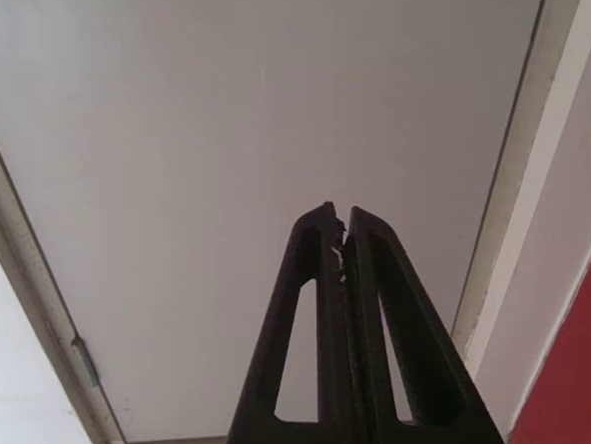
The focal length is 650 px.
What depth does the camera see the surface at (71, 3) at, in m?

Roughly 0.548 m.

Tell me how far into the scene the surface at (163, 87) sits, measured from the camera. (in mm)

Roughly 607 mm.

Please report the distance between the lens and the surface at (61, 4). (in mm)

Roughly 548 mm.

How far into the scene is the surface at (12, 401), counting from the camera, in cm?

Roughly 93.3 cm.

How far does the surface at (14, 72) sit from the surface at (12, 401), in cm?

Roughly 55.1 cm.

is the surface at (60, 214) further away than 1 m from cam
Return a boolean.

False

